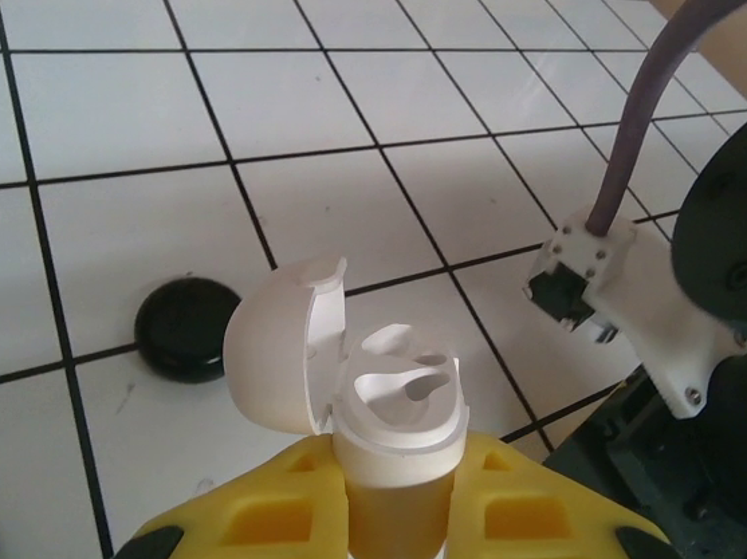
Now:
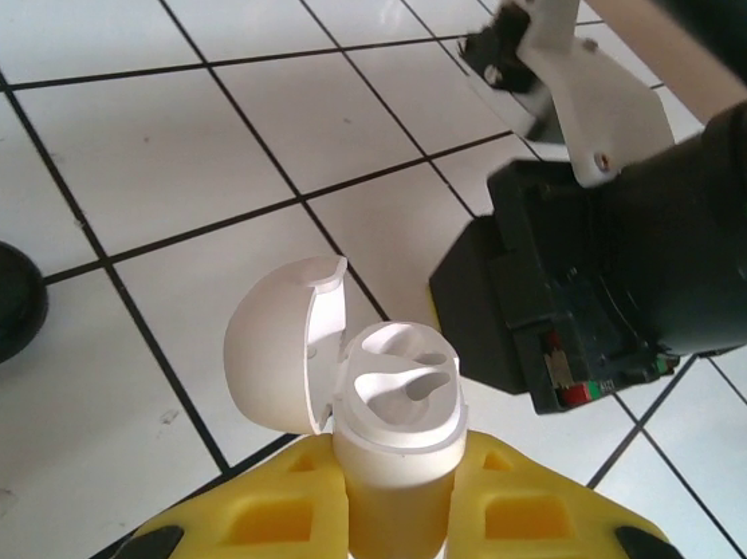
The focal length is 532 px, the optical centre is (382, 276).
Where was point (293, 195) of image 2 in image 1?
[441, 264]
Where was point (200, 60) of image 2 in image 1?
[373, 142]
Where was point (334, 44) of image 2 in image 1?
[486, 131]
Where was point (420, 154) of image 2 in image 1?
hidden
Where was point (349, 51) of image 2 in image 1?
[498, 137]
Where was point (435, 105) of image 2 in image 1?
[573, 190]
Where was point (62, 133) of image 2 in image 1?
[267, 200]
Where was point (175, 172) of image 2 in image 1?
[348, 238]
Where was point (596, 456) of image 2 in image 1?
hidden
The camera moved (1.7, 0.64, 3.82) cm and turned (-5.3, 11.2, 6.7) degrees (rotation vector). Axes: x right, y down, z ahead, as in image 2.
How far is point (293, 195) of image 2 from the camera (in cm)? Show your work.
Match in image 1: (441, 264)
Lens distortion: small
With the camera's turn undone = (441, 264) rotated by (5.3, -11.2, -6.7) degrees = (332, 214)
Disparity in x = 332 − 293 = 39 px
Pixels from centre = 332 − 382 = -50 px
Depth = (focal length × move right − pixels from centre × move ahead) ÷ disparity = (532 × 1.7 − (-50) × 3.82) ÷ 39 = (904.4 − (-191)) ÷ 39 = 1095.4 ÷ 39 = 28.1 cm
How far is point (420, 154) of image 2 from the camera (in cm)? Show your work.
Match in image 1: hidden, so can't triangulate
Depth ≈ 33.7 cm
